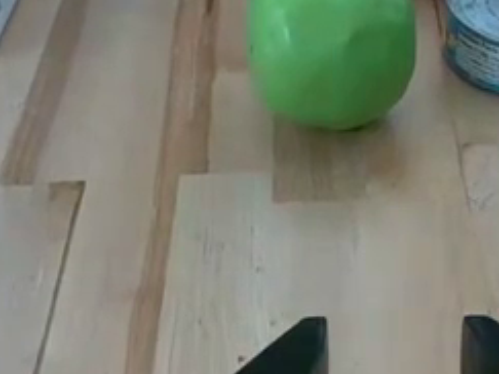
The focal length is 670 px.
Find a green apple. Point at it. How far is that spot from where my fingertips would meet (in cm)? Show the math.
Where the fingertips would meet: pixel (400, 340), depth ~ 11.0 cm
Green apple: pixel (329, 21), depth ~ 27.5 cm
Forward = object depth - fingertip depth = 27.5 - 11.0 = 16.5 cm
Right of the fingertips ~ -1.4 cm
Down from the fingertips ~ -10.3 cm
Straight-line distance = sqrt(forward**2 + right**2 + down**2) = sqrt(16.5**2 + (-1.4)**2 + (-10.3)**2) = 19.5 cm
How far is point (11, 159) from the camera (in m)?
0.321
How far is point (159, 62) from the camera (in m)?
0.364
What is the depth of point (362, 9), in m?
0.276
